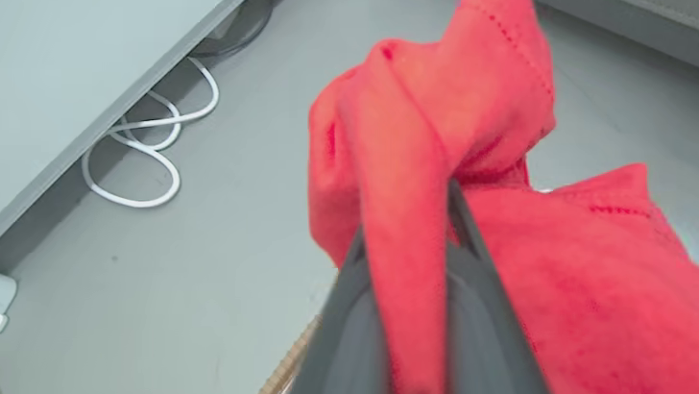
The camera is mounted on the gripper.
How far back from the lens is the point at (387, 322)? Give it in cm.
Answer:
about 7.0 centimeters
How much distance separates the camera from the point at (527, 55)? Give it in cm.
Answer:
about 9.1 centimeters
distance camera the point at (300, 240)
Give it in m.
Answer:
about 0.516 meters
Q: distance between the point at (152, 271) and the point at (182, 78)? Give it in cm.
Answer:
about 26.0 centimeters
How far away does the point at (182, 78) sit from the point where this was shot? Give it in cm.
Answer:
about 65.9 centimeters
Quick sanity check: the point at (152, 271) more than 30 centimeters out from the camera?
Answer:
yes
